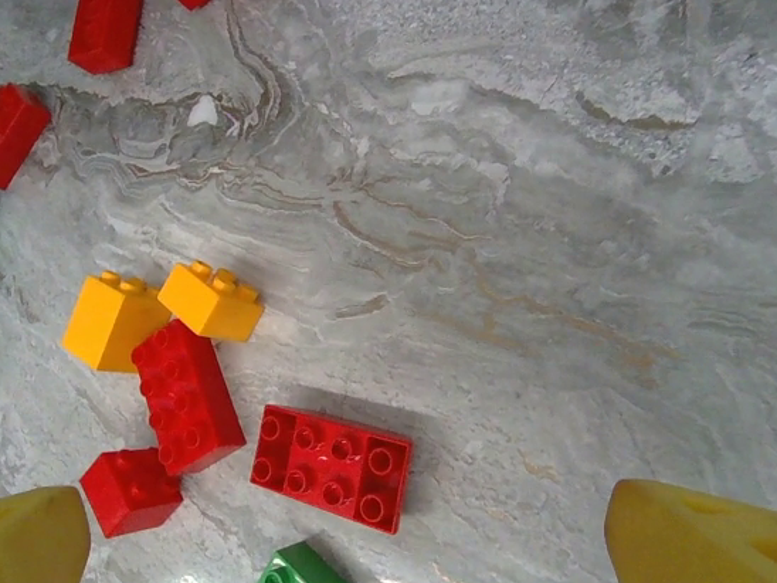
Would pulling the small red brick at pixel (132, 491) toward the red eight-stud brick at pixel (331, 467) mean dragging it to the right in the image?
yes

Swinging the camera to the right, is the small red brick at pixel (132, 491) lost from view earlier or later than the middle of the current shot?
earlier

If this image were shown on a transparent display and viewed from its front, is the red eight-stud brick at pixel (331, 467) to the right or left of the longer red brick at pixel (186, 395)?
right

